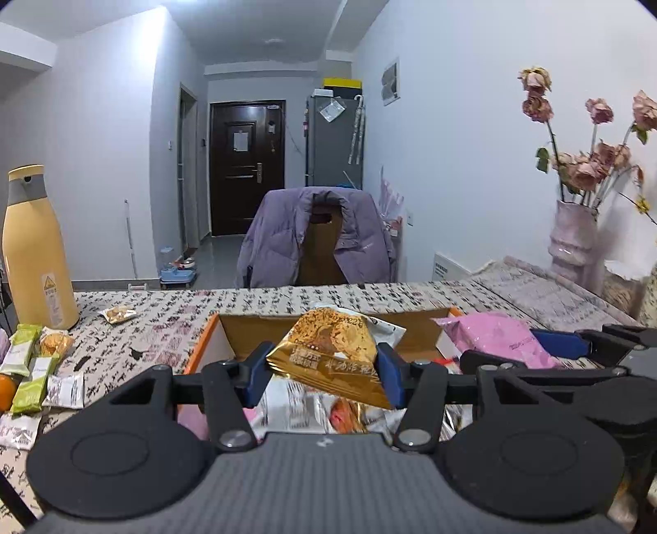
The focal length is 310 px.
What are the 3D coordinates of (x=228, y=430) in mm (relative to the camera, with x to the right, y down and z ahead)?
(-23, 36, 62)

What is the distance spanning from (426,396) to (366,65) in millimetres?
3307

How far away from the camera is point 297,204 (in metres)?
1.173

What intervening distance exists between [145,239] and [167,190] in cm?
64.1

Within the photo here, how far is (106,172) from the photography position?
2112 millimetres

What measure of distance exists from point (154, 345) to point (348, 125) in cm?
292.6

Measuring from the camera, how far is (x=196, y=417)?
0.242 meters

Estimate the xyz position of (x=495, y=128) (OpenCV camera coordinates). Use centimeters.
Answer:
(68.7, -59.2, 101.0)

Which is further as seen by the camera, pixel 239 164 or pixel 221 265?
pixel 239 164

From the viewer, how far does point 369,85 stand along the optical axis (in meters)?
2.560

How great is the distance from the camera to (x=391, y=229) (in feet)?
6.963

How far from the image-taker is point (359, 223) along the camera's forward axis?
3.936 ft

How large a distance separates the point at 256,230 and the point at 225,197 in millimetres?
3617

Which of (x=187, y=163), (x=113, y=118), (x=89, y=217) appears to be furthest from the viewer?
(x=187, y=163)

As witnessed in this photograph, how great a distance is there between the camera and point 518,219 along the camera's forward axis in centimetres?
96.2

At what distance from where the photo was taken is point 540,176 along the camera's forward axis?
81.5 cm

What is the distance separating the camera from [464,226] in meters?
1.341

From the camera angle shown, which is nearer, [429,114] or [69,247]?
[429,114]

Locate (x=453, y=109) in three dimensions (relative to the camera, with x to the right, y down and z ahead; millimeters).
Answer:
(634, -825, 1283)

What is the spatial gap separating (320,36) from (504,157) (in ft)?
10.295

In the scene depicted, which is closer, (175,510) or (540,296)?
(175,510)

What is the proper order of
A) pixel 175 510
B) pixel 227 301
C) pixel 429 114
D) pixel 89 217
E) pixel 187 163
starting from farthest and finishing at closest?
pixel 187 163 > pixel 89 217 > pixel 429 114 > pixel 227 301 > pixel 175 510

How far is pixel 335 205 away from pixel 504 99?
82.7cm
